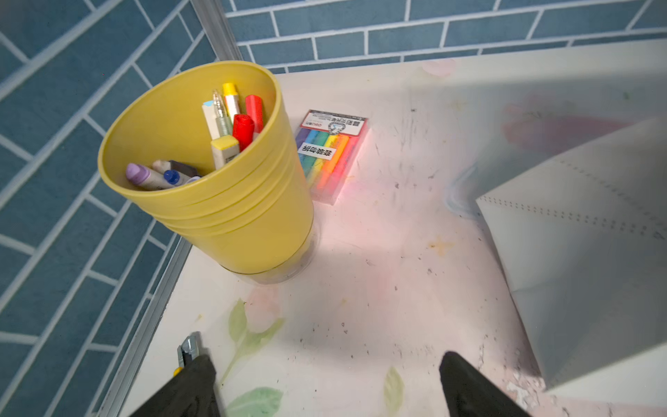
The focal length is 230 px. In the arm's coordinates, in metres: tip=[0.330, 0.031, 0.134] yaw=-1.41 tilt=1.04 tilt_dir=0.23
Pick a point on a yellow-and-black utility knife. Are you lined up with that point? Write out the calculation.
Yellow-and-black utility knife: at (188, 352)
Where the gripper would land if lowered straight down: (344, 369)
Gap right in the picture ≈ -0.156 m
Gap up in the picture ≈ 0.015 m
Picture right, in the arm's axes = (cos(yaw), sin(yaw)) = (cos(-1.41), sin(-1.41)) = (0.160, -0.987)
Picture up, in the arm's axes = (-sin(yaw), cos(yaw)) = (0.987, 0.160)
Move = gap right * picture right + gap up * picture up = -0.156 * (0.160, -0.987) + 0.015 * (0.987, 0.160) = (-0.010, 0.156) m
New position = tip + move = (0.330, 0.031) + (-0.010, 0.156) = (0.320, 0.187) m
Length of the move = sqrt((-0.010)^2 + 0.156^2) = 0.156 m
Lined up (within 0.02 m)? 0.156 >= 0.02, so no
